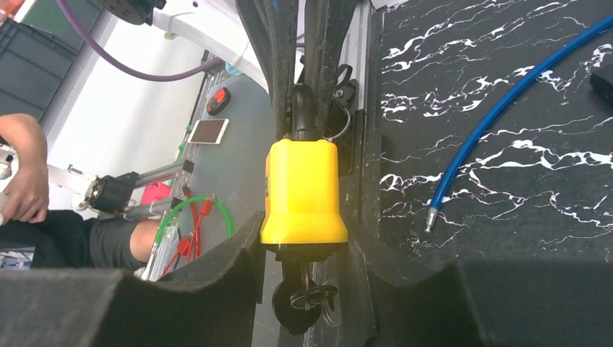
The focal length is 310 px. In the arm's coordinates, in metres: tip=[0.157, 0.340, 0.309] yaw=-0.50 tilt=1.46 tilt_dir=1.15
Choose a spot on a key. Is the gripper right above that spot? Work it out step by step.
Key: pixel (303, 300)
Spot straight below the gripper: (444, 303)
Error right in the image ≈ 0.007 m, ignoring height (the point only appears left of the landing spot because of the viewpoint)
Error up in the image ≈ -0.040 m
Image right, in the arm's axes = (cos(yaw), sin(yaw)) = (cos(-0.50), sin(-0.50)) = (0.878, -0.479)
Image up, in the arm's axes = (-sin(yaw), cos(yaw)) = (0.479, 0.878)
Move = error right × image right + error up × image up = 0.007 × (0.878, -0.479) + (-0.040) × (0.479, 0.878) = (-0.013, -0.038) m
Target = tip + move = (0.157, 0.340) + (-0.013, -0.038) = (0.144, 0.302) m
Length of the move = √((-0.013)² + (-0.038)²) = 0.040 m
Lined up (within 0.02 m)? 0.040 ≥ 0.02, so no
